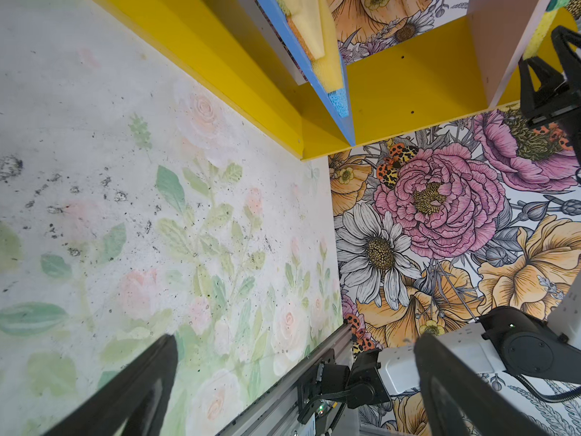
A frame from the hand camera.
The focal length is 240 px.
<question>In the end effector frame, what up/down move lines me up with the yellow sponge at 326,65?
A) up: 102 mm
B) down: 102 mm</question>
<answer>A</answer>
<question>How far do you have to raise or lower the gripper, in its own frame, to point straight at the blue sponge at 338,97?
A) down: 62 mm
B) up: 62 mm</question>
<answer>B</answer>
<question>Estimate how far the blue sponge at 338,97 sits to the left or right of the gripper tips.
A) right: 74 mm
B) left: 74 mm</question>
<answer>A</answer>
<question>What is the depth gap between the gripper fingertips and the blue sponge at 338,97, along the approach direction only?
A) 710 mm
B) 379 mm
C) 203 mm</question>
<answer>B</answer>
